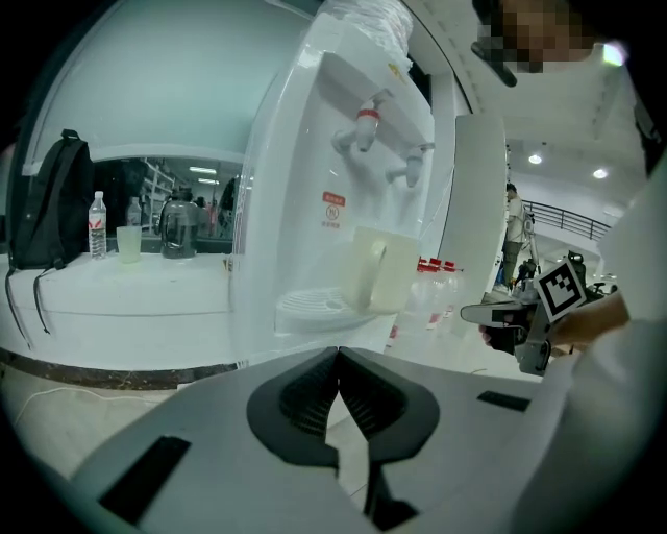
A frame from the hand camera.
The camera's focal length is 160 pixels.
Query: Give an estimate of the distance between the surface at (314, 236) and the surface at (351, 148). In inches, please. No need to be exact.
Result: 5 inches
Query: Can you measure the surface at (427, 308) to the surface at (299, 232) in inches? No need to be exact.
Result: 24 inches
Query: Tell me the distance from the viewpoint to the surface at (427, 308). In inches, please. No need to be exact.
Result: 22 inches
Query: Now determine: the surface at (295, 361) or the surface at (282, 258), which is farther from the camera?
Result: the surface at (282, 258)
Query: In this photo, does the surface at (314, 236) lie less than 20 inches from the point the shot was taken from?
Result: yep
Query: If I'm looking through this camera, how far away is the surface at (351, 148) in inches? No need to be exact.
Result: 7 inches
